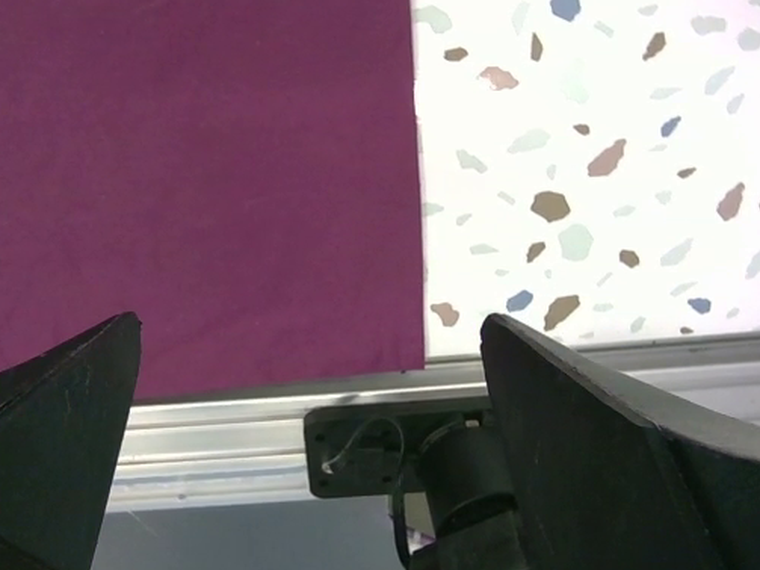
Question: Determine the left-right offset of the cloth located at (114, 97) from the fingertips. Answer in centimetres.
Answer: Left: 9.0 cm

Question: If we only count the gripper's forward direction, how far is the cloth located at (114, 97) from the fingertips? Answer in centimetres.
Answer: Roughly 14.4 cm

